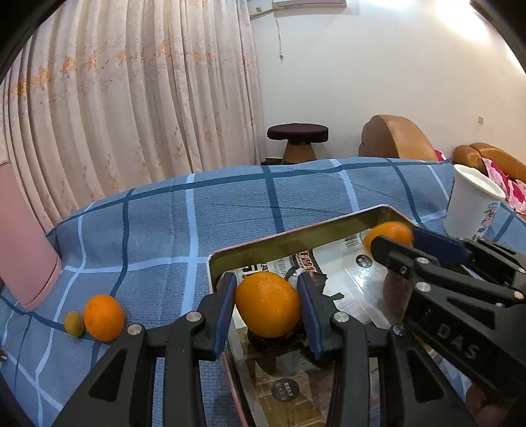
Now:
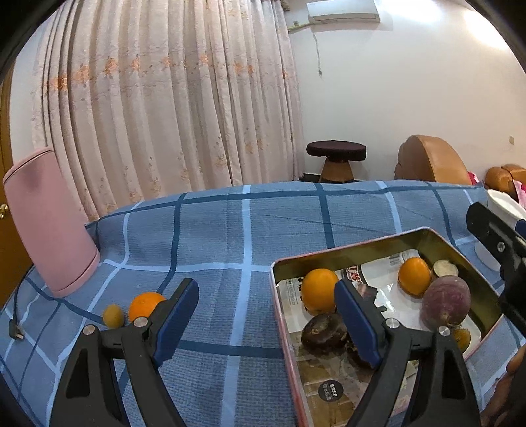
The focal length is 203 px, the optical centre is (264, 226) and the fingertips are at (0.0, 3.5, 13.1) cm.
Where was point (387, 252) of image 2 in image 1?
[342, 233]
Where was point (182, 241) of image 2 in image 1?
[132, 238]
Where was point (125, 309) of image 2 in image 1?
[83, 314]
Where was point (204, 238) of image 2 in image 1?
[152, 233]
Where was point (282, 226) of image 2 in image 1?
[228, 213]
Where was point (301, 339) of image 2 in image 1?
[247, 336]
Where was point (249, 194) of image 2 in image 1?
[192, 183]
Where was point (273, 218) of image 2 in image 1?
[218, 206]
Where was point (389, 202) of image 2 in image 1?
[344, 180]
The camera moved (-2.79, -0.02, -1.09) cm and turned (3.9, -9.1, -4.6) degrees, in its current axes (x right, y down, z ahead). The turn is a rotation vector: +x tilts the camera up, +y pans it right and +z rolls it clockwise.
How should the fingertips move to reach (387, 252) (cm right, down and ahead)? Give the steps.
Same point in image 1: (342, 233)
Lens distortion: too large to triangulate
Depth ≈ 19.9 cm
Right of the camera ≈ 13.9 cm
Down from the camera ≈ 2.9 cm
Offset = (right, down, depth) − fingertips = (13.9, 2.9, 19.9) − (0.0, 3.5, 13.1) = (13.9, -0.6, 6.8) cm
Would the fingertips close on that exact spot? no
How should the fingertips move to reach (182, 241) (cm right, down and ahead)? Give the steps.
Same point in image 1: (132, 238)
Lens distortion: too large to triangulate
Depth ≈ 26.7 cm
Right of the camera ≈ -11.5 cm
Down from the camera ≈ 2.1 cm
Offset = (right, down, depth) − fingertips = (-11.5, 2.1, 26.7) − (0.0, 3.5, 13.1) = (-11.5, -1.4, 13.6) cm
Would the fingertips close on that exact spot? no
